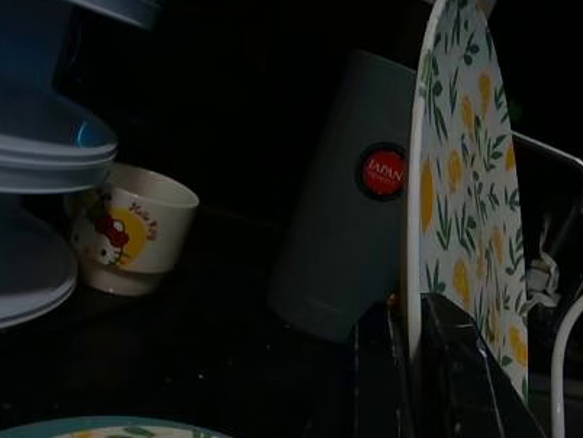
**Which one is closer to the lens, point column 554, row 401 or point column 48, row 409, in this image?**
point column 48, row 409

**How far back from point column 351, row 356 is point column 28, row 276 along the optical axis, in cm?**
30.9 cm

**Point column 269, row 321 is how far from the camera, in cm?**
51.3 cm

